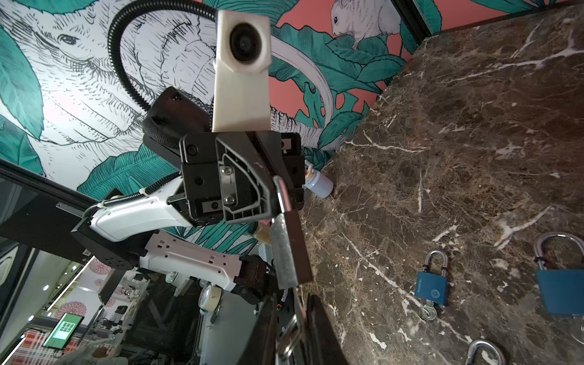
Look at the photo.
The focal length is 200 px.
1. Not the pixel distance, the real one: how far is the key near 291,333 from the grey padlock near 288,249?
2.7 centimetres
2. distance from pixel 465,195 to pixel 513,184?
5.3 centimetres
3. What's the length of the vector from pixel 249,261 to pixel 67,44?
65.6 centimetres
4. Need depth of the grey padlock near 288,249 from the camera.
8.5 centimetres
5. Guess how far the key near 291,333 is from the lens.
7.0 centimetres
